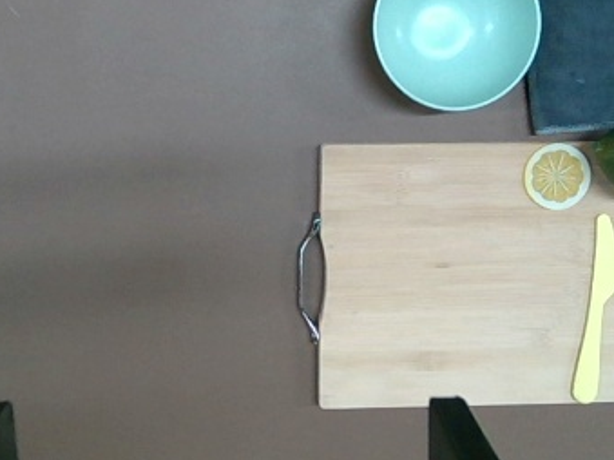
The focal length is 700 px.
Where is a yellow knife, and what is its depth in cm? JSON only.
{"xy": [585, 383], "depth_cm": 62.9}
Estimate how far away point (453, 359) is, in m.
0.623
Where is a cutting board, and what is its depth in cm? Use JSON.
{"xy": [457, 279], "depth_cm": 61.5}
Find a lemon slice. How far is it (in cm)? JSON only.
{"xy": [558, 174], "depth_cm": 60.5}
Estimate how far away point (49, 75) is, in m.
0.586
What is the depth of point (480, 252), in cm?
61.3
